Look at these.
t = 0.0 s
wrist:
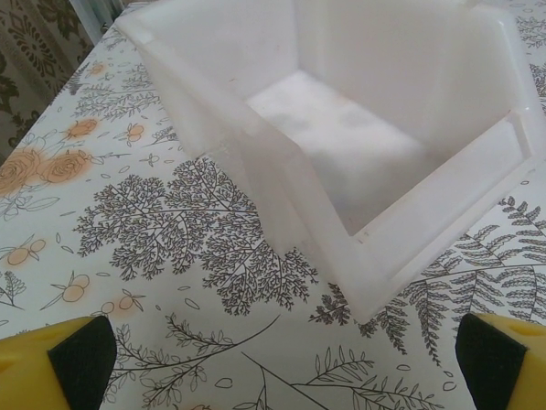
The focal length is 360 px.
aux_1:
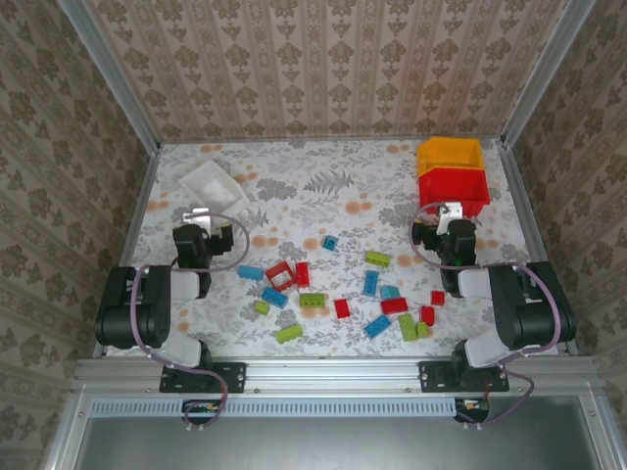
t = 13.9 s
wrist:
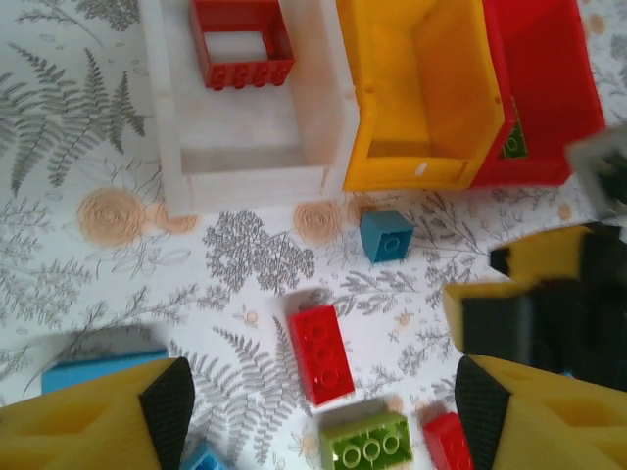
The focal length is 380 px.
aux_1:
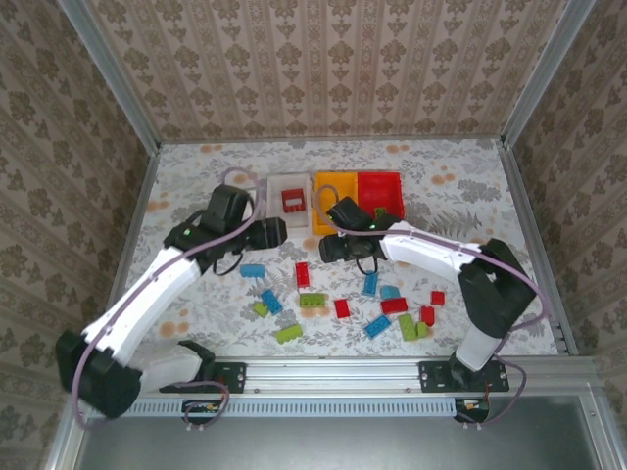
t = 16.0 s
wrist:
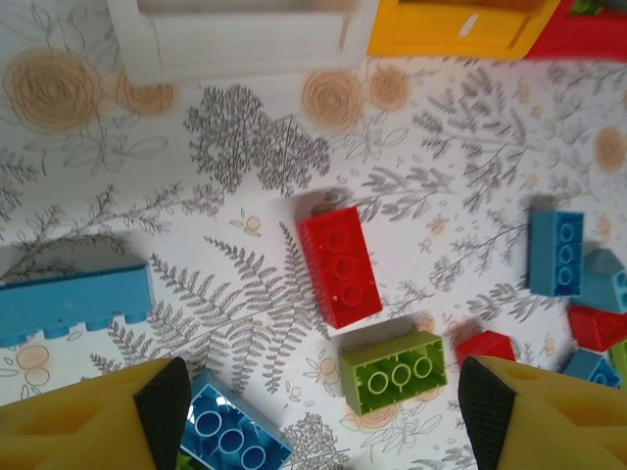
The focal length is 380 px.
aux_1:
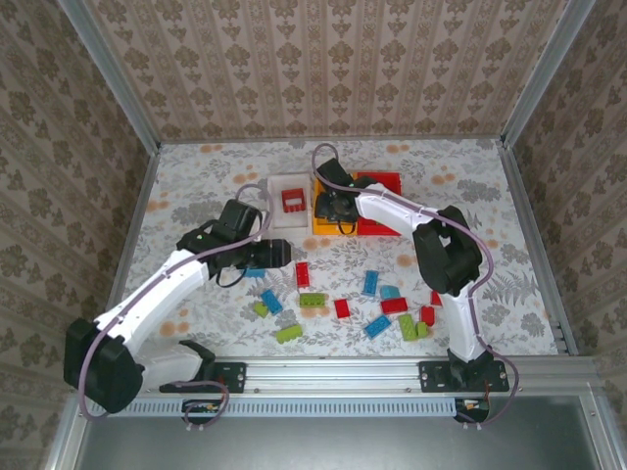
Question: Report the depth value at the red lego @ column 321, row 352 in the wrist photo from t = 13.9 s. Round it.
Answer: 27 cm.

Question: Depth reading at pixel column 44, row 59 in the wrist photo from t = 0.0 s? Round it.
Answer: 36 cm.

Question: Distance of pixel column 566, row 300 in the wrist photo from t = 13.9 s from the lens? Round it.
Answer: 17 cm.

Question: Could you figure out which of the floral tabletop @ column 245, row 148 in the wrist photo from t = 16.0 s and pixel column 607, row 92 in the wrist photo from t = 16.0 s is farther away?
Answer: Pixel column 607, row 92 in the wrist photo from t = 16.0 s.

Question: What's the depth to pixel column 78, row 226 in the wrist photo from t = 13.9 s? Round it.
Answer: 24 cm.

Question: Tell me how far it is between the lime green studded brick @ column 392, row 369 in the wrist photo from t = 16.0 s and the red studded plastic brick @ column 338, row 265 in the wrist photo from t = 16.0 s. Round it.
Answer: 7 cm.

